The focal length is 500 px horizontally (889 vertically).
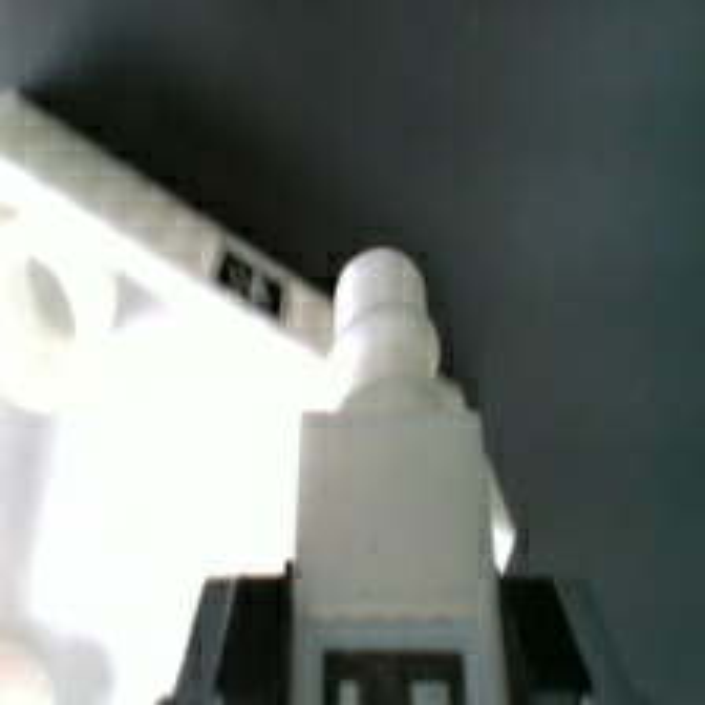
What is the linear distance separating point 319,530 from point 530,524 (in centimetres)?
15.7

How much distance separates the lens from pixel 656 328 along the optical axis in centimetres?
19.4

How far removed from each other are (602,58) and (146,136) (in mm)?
152

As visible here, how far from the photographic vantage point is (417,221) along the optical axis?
176 mm

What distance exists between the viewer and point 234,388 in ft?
0.598

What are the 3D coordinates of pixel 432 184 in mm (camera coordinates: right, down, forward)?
(26, -32, 173)

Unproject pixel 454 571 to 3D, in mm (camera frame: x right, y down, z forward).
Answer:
(15, 19, 74)

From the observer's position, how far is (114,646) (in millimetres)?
204

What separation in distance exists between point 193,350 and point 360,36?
84 mm

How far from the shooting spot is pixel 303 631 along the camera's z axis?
0.074 m

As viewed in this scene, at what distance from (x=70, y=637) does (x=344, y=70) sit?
6.52 inches

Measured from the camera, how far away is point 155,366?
0.178 m

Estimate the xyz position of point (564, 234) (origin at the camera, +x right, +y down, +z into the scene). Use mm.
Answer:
(76, -23, 182)

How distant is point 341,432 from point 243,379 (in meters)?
0.111

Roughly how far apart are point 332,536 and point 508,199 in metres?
0.125

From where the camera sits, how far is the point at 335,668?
7.3 cm

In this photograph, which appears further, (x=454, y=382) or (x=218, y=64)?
(x=454, y=382)

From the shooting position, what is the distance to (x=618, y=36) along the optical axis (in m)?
0.167

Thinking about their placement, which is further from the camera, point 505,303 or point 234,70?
point 505,303

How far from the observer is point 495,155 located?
0.569ft

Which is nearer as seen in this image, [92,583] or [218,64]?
[218,64]
